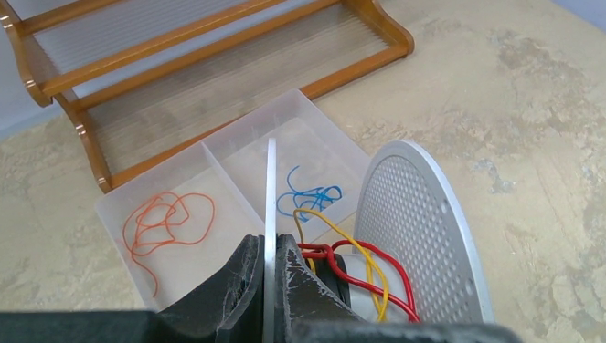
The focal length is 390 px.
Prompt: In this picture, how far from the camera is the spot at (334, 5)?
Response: 71cm

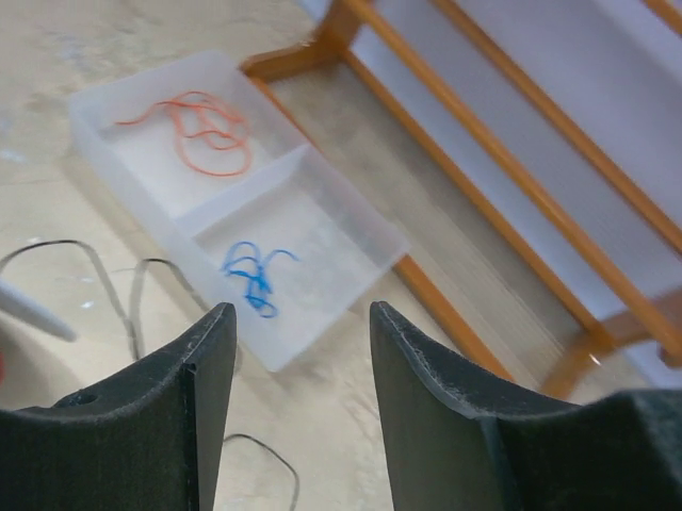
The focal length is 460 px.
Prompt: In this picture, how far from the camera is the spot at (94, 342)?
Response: 34cm

